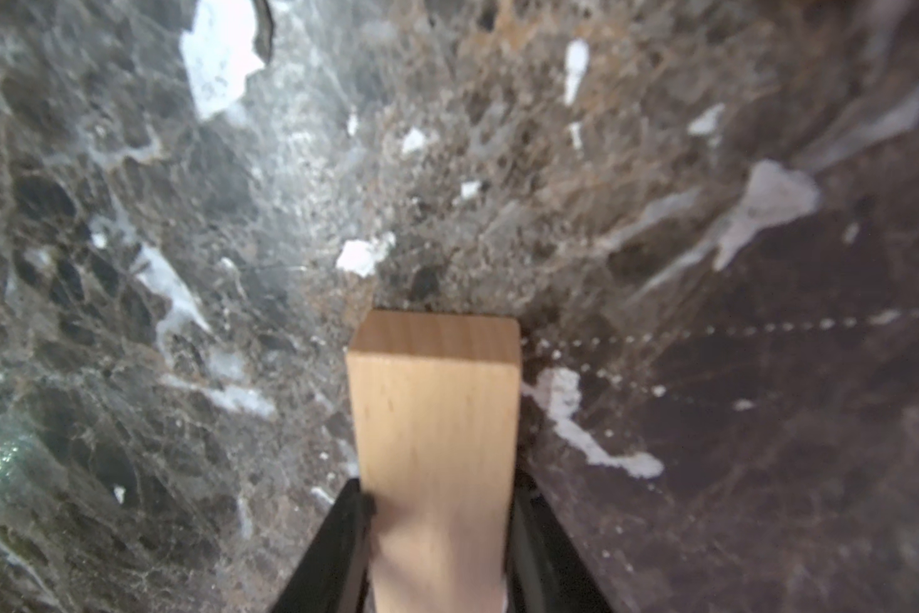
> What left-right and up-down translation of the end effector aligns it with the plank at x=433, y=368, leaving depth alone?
0.1 cm to the left and 4.0 cm up
